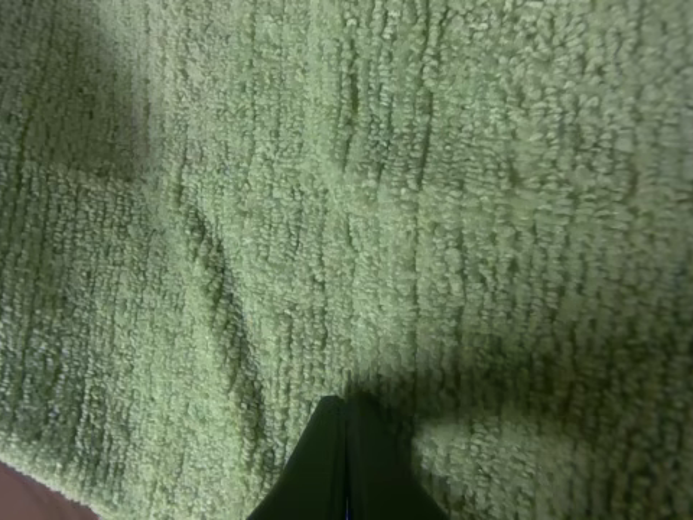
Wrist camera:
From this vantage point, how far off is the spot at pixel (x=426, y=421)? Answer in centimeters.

That's 8.6 cm.

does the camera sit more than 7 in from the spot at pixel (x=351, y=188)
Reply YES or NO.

NO

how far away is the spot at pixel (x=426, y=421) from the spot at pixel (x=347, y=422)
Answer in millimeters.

Somewhere around 14 mm.

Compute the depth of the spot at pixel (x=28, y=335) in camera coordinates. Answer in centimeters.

12.5 cm, roughly.

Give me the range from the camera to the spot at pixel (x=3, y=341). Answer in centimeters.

The spot at pixel (x=3, y=341) sits about 12.5 cm away.

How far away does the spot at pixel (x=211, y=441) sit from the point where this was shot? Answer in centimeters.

The depth is 10.6 cm.

